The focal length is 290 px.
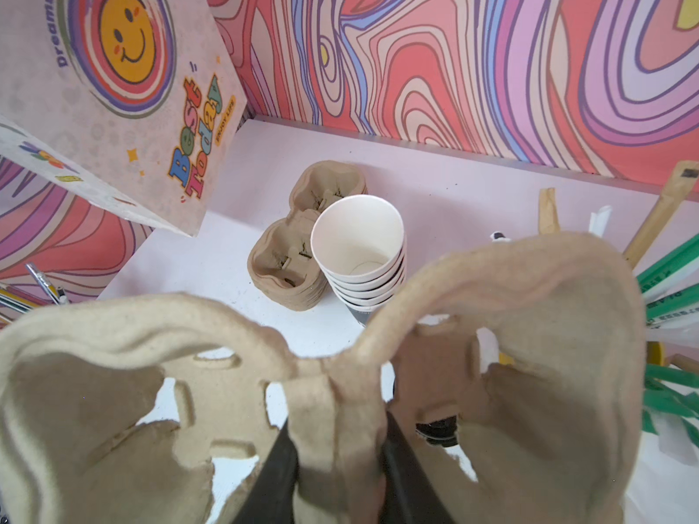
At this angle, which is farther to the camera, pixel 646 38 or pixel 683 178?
pixel 646 38

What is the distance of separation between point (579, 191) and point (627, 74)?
5.71 inches

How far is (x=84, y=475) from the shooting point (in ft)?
0.32

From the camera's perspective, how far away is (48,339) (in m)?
0.08

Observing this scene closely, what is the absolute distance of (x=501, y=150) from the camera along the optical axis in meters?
0.54

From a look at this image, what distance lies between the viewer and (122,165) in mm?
249

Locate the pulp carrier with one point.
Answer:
(523, 295)

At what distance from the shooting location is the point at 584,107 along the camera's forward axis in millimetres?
440

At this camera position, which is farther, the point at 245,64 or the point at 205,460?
the point at 245,64

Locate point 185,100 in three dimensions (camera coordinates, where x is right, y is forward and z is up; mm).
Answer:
(-170, 296, 156)

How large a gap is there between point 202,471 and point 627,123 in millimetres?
610

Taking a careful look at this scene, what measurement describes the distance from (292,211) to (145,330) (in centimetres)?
36.7

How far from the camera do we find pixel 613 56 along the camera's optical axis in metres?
0.39

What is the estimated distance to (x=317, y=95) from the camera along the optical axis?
635mm

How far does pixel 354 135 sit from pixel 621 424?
64.5cm

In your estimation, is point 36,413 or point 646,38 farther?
point 646,38

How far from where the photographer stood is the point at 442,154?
1.882 feet

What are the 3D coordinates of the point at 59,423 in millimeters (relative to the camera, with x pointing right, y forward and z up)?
(-94, 91, -49)
